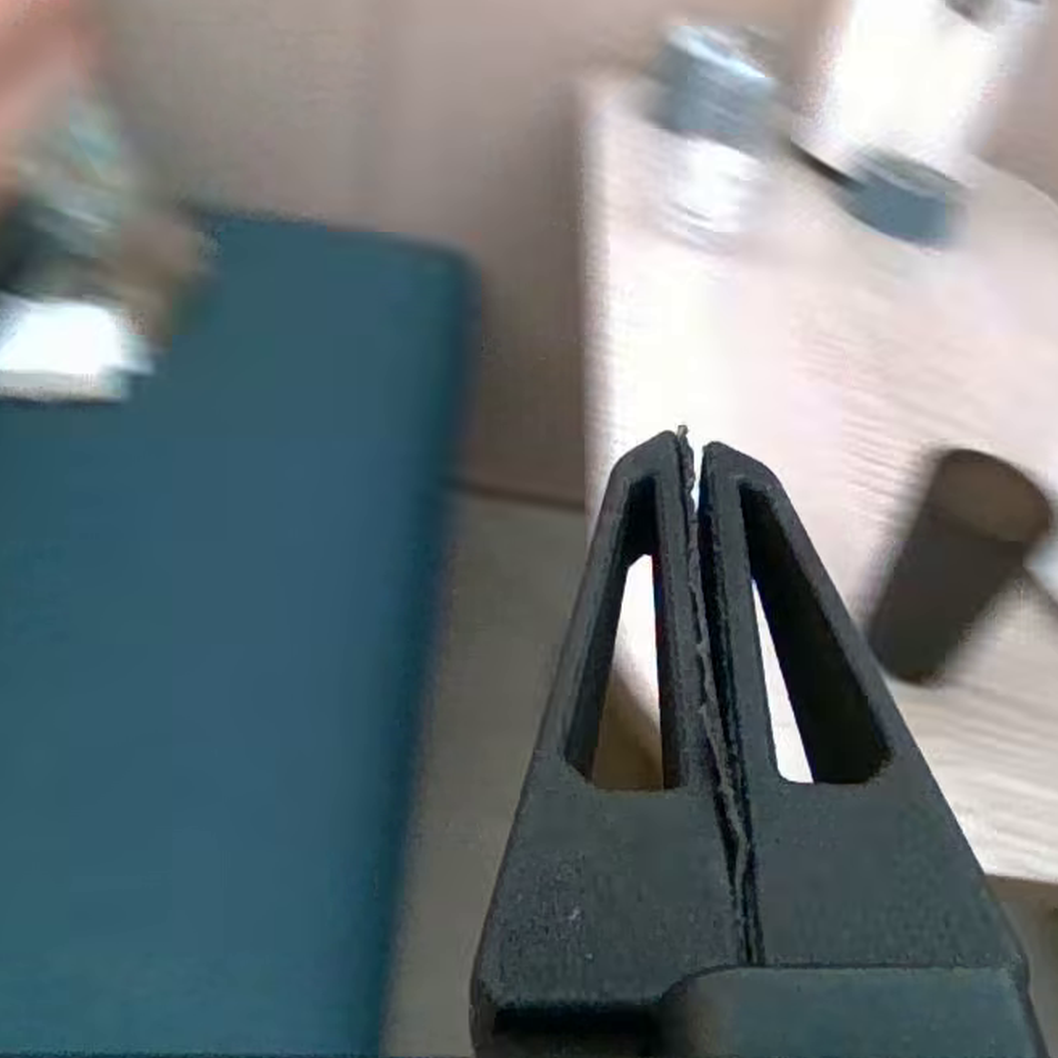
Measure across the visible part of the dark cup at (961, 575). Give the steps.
Real span ≈ 5.3 cm
Opposite edges: (905, 536), (994, 599)
Apparent span = √((994 − 905)² + (599 − 536)²) = 109 px
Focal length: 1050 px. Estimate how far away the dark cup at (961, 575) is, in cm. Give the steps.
Depth = focal length × real span / apparent span = 1050 × 5.3 / 109 = 51.1 cm
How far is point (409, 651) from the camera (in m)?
0.886
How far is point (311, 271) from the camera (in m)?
1.321
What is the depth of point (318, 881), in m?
0.698
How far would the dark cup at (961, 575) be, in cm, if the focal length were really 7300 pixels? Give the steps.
Depth = focal length × real span / apparent span = 7300 × 5.3 / 109 = 355.0 cm
